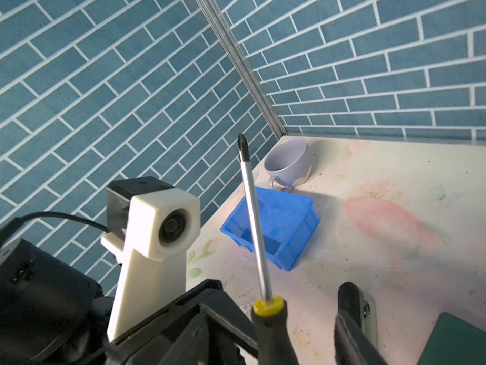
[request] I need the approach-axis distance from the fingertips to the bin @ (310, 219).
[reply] 328 millimeters or so.
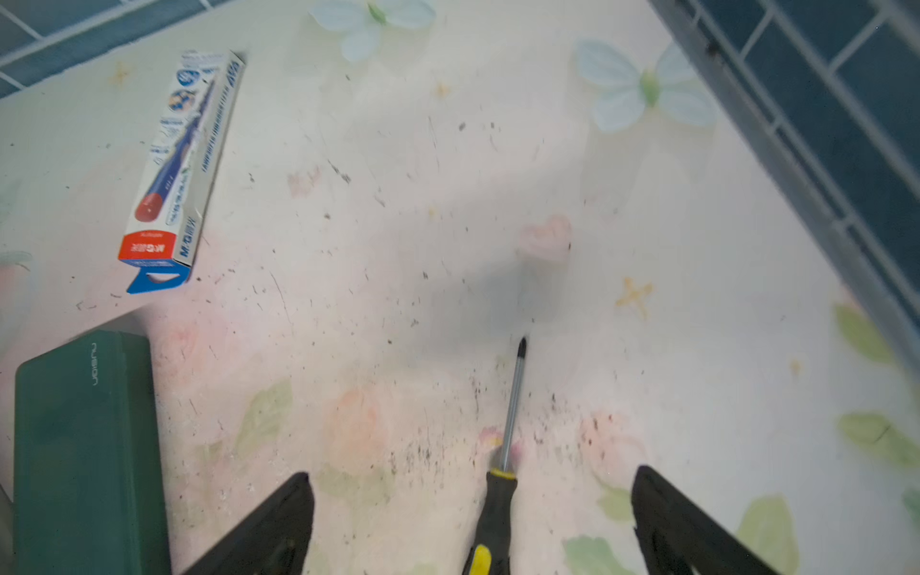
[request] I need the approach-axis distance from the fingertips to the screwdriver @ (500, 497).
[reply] 53 millimeters or so.
